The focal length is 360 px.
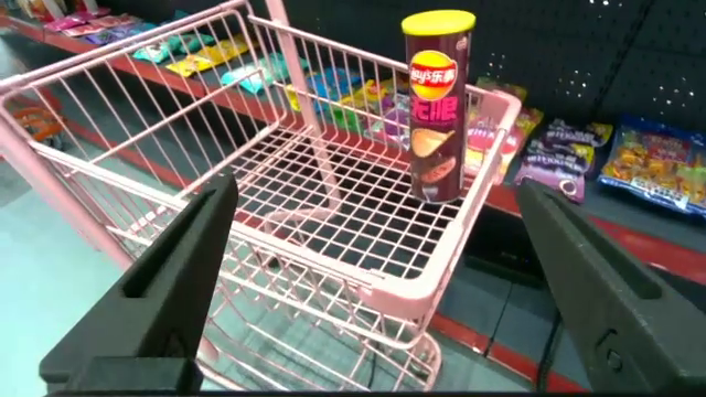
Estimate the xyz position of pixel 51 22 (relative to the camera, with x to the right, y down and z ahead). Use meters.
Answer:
(-1.117, -0.666, 1.297)

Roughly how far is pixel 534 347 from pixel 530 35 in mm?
664

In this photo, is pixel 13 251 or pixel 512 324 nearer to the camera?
pixel 512 324

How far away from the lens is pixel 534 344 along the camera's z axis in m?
0.801

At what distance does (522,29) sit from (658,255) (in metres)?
0.470

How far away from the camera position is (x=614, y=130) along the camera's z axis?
69.0 cm

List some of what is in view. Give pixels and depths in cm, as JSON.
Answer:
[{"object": "cart", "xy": [364, 285], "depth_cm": 22.9}]

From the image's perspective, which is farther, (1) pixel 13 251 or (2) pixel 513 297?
(1) pixel 13 251

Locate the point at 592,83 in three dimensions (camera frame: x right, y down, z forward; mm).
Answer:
(464, -235, 692)

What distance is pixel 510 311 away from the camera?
2.808 ft

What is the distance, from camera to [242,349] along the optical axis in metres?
0.888

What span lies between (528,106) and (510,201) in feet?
0.979

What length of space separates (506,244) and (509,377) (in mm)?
326

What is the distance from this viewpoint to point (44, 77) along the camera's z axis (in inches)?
14.18

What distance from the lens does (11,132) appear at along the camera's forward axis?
0.295 metres

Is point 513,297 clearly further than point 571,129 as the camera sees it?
Yes

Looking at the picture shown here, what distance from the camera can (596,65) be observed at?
672 mm

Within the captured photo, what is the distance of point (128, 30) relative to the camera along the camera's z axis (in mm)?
1181
